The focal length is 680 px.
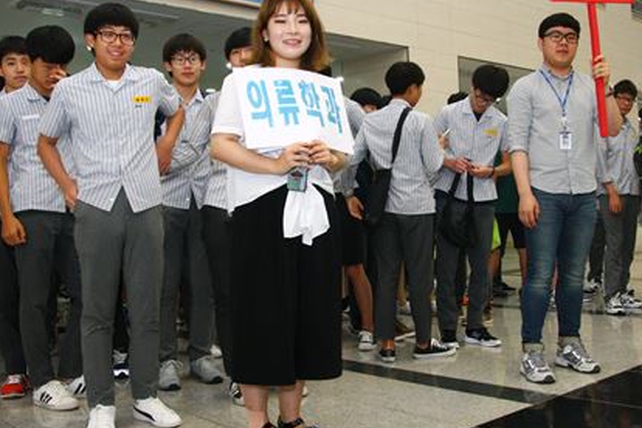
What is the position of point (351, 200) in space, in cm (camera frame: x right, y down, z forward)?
(17, -7, 371)

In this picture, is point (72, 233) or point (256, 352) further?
point (72, 233)

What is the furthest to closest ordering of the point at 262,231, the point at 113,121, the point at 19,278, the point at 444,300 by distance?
the point at 444,300 → the point at 19,278 → the point at 113,121 → the point at 262,231

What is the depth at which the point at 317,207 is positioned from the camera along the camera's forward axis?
2.07 metres

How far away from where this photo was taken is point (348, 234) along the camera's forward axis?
4080mm

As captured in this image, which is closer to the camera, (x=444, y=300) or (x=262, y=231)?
(x=262, y=231)

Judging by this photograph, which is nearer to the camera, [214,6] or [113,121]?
[113,121]

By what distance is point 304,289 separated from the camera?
2.11 m

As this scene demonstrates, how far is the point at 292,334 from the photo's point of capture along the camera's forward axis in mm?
2072

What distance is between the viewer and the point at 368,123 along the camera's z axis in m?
3.63

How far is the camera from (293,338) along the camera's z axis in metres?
2.09

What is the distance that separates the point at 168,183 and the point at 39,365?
95 cm

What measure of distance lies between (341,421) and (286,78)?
1.30 meters

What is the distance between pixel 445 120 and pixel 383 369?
62.5 inches

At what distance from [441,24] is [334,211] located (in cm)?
703

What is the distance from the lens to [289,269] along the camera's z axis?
2.06 meters

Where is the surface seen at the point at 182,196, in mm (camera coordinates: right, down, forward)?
(-650, -85, 3166)

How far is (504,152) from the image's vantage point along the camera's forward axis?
3.97 meters

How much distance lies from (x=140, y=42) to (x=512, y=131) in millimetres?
5721

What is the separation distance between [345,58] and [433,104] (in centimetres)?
134

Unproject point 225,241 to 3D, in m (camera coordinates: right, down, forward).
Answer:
(-0.41, 0.11, 2.92)

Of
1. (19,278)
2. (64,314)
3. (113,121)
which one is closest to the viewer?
(113,121)

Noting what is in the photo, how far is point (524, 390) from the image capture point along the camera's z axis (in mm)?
2926
